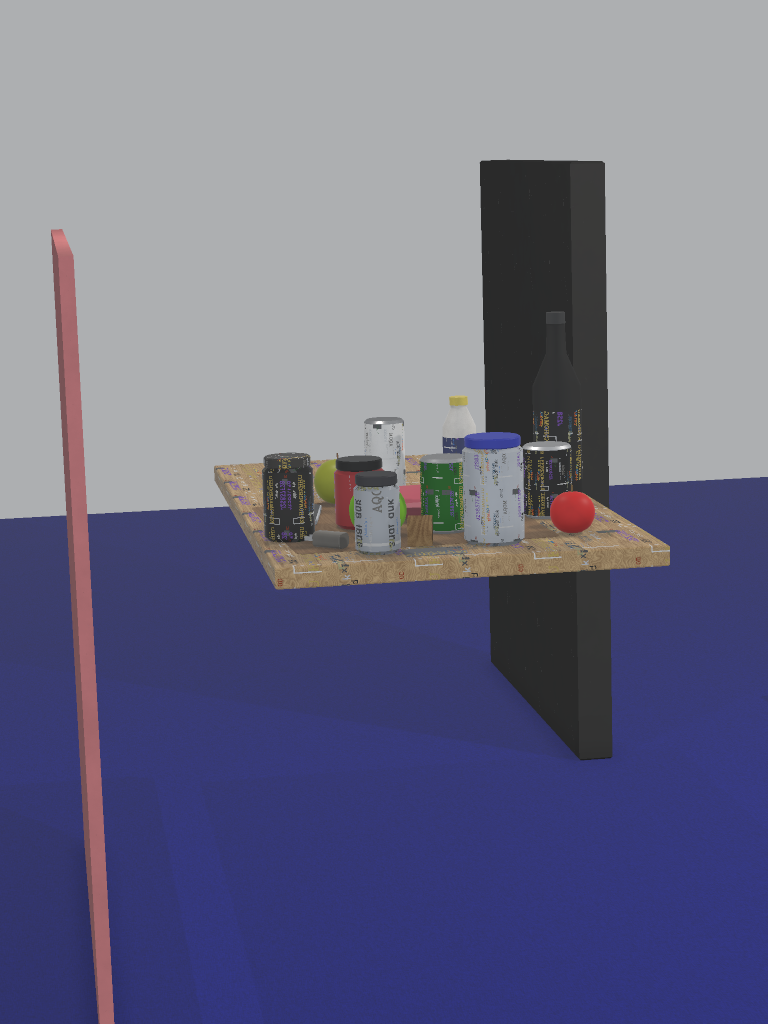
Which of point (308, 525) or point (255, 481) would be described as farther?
point (255, 481)

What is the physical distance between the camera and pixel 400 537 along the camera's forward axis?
10.132ft

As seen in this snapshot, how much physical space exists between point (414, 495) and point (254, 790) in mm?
1105

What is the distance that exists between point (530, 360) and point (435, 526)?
63.40 inches

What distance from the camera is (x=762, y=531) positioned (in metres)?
7.057

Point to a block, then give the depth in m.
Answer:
(420,530), 3.125 m

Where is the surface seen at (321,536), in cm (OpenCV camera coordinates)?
(-8.9, 3.5, 313.4)

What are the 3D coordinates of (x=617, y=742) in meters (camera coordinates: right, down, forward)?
(0.495, 0.489, 4.658)

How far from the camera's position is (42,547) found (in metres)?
7.161

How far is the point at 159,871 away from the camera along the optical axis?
3.916 m

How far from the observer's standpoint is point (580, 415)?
11.233 ft

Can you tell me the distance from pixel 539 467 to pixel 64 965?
1093mm

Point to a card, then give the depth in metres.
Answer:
(434, 551), 3.083 metres

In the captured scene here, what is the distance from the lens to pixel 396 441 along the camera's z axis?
3.580 metres

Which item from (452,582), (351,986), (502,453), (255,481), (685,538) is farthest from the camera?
(685,538)

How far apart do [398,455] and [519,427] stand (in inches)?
53.82

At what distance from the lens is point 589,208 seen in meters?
4.345

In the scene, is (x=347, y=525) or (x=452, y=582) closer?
(x=347, y=525)

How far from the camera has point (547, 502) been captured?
10.859ft
